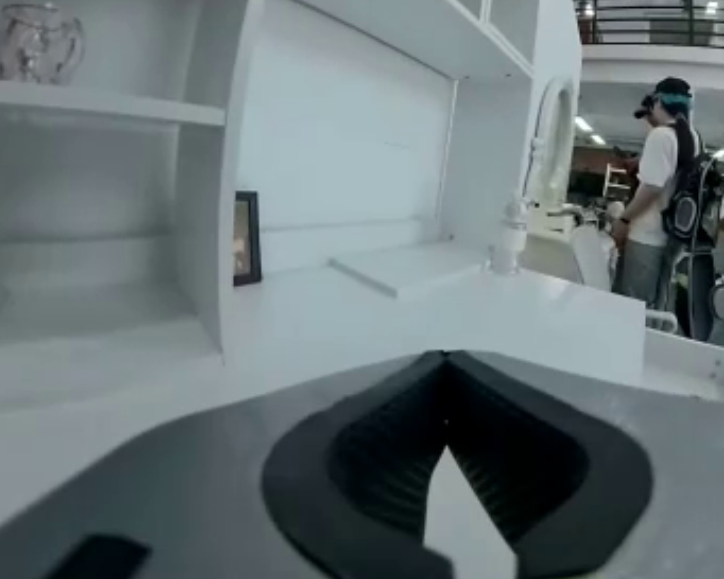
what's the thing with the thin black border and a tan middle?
It looks like a small picture frame standing upright.

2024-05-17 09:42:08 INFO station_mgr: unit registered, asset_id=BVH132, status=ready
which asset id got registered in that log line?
asset_id is BVH132

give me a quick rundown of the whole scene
A gripper with dark, ridged jaws is in front of a white desk with built-in shelves, which hold a few items. In the background on the right, someone in a white shirt and black cap is standing with a backpack on, in a larger indoor space with a railing above.

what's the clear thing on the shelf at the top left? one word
Pitcher

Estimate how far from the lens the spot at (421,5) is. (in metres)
About 0.382 meters

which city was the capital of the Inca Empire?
Cusco, in what is now Peru, was the Inca capital.

